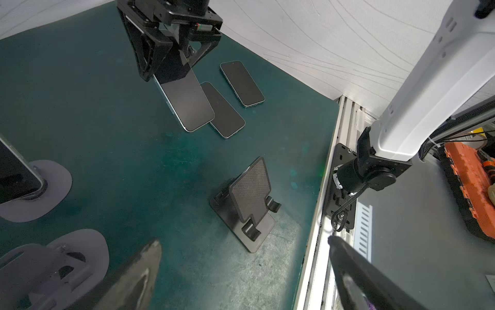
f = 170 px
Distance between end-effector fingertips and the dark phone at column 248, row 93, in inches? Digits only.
16.0
